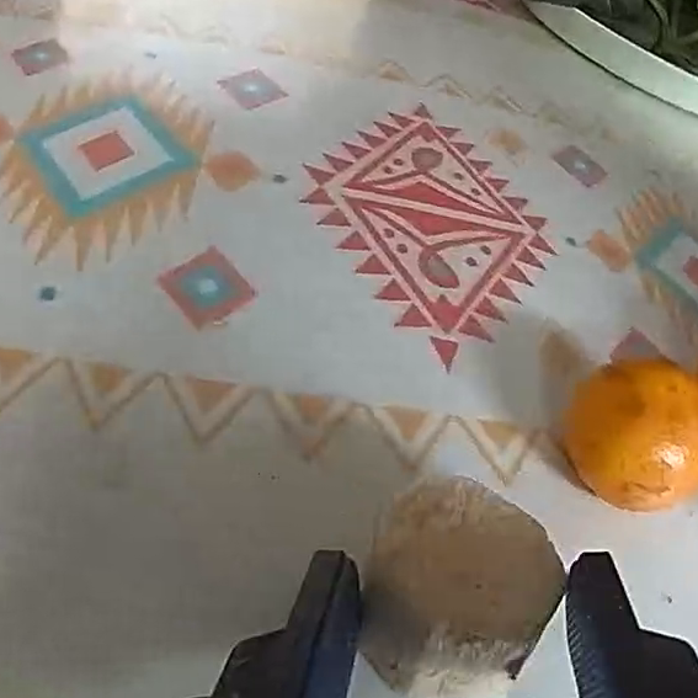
Does the beige crumbly block at pixel (462, 607) need moving right or left to be centred horizontally in the frame? Format: JSON
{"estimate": "left"}

Is the beige crumbly block at pixel (462, 607) small enough across to fit between gripper fingers set to 20mm? Format: JSON
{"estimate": false}

